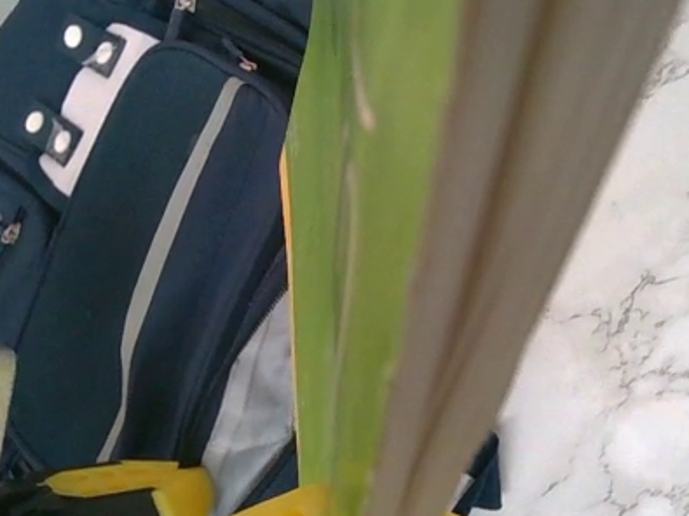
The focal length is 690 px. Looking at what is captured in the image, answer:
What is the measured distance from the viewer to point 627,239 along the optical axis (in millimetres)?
270

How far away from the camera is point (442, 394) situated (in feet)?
0.203

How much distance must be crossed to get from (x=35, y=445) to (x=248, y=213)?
19.6 cm

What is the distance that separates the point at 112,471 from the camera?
28.2cm

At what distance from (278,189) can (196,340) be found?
0.078m

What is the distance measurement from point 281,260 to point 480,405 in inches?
9.41

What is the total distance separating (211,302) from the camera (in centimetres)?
30.4

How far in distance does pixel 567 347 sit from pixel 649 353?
0.104 feet

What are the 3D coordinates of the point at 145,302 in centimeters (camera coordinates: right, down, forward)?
(-9.4, 2.1, 32.7)

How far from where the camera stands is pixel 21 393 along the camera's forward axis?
1.297 ft

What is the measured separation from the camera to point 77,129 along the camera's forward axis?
41.3 cm

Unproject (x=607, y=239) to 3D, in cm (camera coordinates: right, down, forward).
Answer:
(10.6, -0.7, 27.5)

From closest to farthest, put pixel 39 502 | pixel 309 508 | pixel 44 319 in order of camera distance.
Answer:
pixel 309 508 → pixel 39 502 → pixel 44 319

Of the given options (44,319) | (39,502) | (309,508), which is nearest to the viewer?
(309,508)

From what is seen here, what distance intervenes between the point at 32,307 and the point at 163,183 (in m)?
0.130

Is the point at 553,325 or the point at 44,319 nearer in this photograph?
the point at 553,325

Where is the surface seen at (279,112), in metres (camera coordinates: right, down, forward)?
(-0.028, -0.064, 0.305)

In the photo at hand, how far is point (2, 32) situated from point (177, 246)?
0.257 metres

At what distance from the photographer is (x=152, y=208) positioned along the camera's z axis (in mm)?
345

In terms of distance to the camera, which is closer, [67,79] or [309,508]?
[309,508]

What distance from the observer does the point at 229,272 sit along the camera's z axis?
0.983 ft

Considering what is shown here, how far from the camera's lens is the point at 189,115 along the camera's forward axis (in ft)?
1.103
